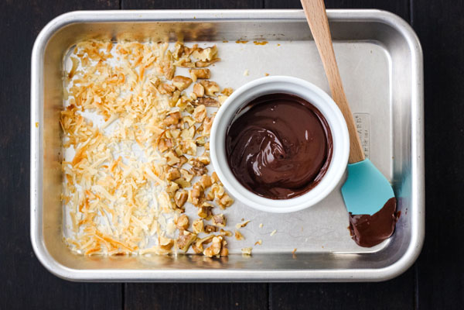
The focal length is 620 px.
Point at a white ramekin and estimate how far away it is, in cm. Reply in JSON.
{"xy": [302, 93], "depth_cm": 37.5}
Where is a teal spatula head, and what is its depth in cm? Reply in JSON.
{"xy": [366, 188], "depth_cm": 39.2}
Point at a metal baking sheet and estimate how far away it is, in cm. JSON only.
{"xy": [284, 53], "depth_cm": 40.4}
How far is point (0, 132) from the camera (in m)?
0.422
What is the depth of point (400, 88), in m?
0.399
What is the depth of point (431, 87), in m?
0.419
